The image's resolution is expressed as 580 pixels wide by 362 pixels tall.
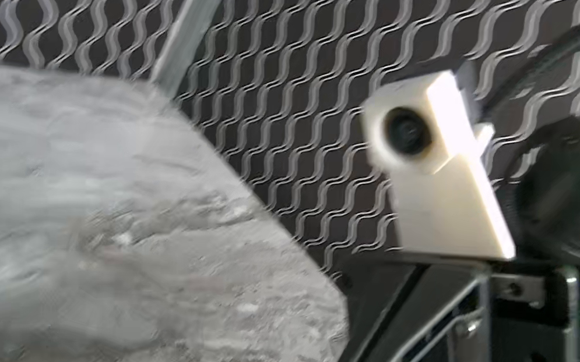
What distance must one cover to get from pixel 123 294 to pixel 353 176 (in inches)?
16.18

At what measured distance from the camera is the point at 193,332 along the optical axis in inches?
17.74

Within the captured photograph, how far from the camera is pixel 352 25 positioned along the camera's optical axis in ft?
2.18

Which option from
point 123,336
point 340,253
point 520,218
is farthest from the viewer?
point 340,253

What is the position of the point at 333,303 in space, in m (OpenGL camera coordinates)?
(0.074, -0.195, -0.643)

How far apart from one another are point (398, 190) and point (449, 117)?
0.135 feet

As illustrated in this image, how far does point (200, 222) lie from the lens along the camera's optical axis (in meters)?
0.60

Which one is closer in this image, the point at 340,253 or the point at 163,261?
the point at 163,261

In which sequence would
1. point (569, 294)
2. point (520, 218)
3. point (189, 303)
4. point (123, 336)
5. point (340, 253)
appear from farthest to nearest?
point (340, 253) > point (189, 303) > point (123, 336) > point (520, 218) > point (569, 294)

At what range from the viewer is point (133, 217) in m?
0.53

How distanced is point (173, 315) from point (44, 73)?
426 millimetres

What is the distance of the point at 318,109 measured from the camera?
0.71 metres

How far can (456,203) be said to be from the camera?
6.21 inches

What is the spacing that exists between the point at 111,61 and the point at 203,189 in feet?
0.99

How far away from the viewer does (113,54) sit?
2.498 ft

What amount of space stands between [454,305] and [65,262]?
1.369 ft

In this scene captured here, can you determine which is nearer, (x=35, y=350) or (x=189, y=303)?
(x=35, y=350)

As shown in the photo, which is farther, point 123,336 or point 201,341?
point 201,341

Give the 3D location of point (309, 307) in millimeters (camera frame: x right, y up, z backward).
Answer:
(32, -187, -602)

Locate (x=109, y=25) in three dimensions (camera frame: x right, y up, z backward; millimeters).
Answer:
(-305, 244, -723)

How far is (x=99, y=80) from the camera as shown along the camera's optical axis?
722 mm

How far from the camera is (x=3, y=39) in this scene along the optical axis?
2.029ft

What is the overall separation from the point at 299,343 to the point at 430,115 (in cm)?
46.1
